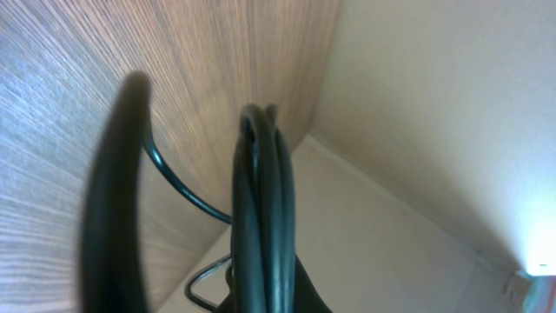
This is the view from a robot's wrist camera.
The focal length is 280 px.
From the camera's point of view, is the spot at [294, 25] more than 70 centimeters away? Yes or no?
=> No.
